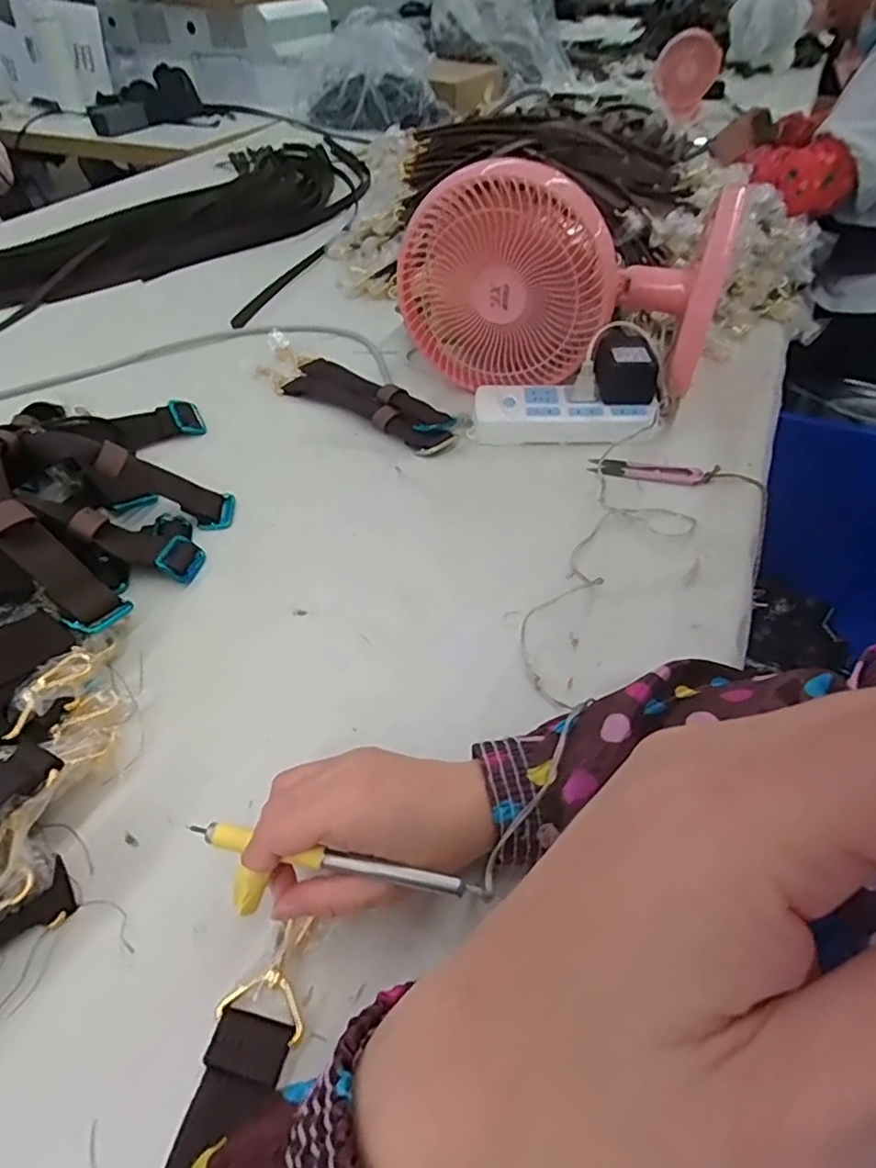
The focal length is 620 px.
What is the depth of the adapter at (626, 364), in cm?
62.9
